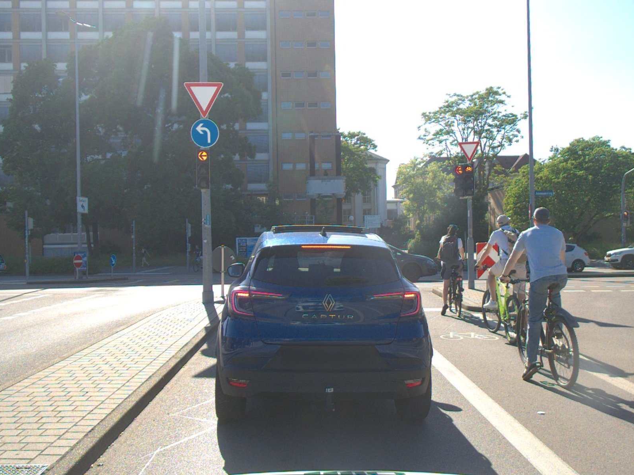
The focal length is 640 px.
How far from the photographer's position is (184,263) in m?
50.5

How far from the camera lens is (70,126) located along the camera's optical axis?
4915cm

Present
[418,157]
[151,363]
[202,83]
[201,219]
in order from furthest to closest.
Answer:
1. [418,157]
2. [201,219]
3. [202,83]
4. [151,363]

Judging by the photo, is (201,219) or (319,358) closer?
(319,358)

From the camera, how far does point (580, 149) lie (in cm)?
4454

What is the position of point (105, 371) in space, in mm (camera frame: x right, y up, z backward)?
(-2199, -1330, -6665)

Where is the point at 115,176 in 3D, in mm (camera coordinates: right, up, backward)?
(-15370, 4458, -48989)

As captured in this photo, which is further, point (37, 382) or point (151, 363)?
point (151, 363)

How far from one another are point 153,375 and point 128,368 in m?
0.48

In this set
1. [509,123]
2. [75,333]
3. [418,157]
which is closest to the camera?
[75,333]

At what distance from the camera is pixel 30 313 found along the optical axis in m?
14.2

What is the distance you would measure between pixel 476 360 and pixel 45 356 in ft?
18.2

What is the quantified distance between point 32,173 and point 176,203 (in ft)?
36.8

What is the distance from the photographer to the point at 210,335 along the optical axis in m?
9.55

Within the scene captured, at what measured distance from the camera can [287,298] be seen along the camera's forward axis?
195 inches

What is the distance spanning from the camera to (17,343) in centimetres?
966

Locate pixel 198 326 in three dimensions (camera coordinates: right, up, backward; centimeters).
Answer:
(-188, -135, -1014)

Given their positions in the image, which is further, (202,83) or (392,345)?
(202,83)

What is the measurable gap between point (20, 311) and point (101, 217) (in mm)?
37484

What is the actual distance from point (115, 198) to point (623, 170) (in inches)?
1445

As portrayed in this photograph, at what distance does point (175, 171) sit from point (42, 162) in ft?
33.3

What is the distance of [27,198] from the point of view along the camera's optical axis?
4652cm

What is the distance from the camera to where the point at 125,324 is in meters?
11.5
